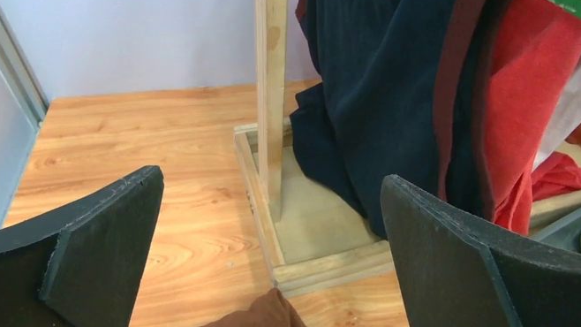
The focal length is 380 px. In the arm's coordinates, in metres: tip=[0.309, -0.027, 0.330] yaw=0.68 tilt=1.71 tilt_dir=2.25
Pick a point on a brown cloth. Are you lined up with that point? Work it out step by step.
Brown cloth: pixel (266, 321)
Spot straight below the gripper: below the picture
Offset right in the picture: about -0.005 m
Offset up in the picture: about 0.051 m
Picture right, in the arm's axes = (cos(yaw), sin(yaw)) = (cos(0.68), sin(0.68)) = (0.778, 0.629)
Picture up, in the arm's axes = (-sin(yaw), cos(yaw)) = (-0.629, 0.778)
Move = offset right * picture right + offset up * picture up = -0.005 * (0.778, 0.629) + 0.051 * (-0.629, 0.778) = (-0.036, 0.037) m
Target = tip + move = (0.309, -0.027) + (-0.036, 0.037) = (0.273, 0.010) m
Length of the move = sqrt((-0.036)^2 + 0.037^2) = 0.052 m
Lined up (within 0.02 m)? 0.052 >= 0.02, so no
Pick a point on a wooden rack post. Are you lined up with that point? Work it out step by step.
Wooden rack post: pixel (271, 49)
Spot straight below the gripper: below the picture
Offset right in the picture: about -0.002 m
Offset up in the picture: about 0.180 m
Picture right, in the arm's axes = (cos(yaw), sin(yaw)) = (cos(0.68), sin(0.68)) = (0.778, 0.629)
Picture up, in the arm's axes = (-sin(yaw), cos(yaw)) = (-0.629, 0.778)
Move = offset right * picture right + offset up * picture up = -0.002 * (0.778, 0.629) + 0.180 * (-0.629, 0.778) = (-0.115, 0.139) m
Target = tip + move = (0.309, -0.027) + (-0.115, 0.139) = (0.194, 0.112) m
Length of the move = sqrt((-0.115)^2 + 0.139^2) = 0.180 m
Lined up (within 0.02 m)? 0.180 >= 0.02, so no
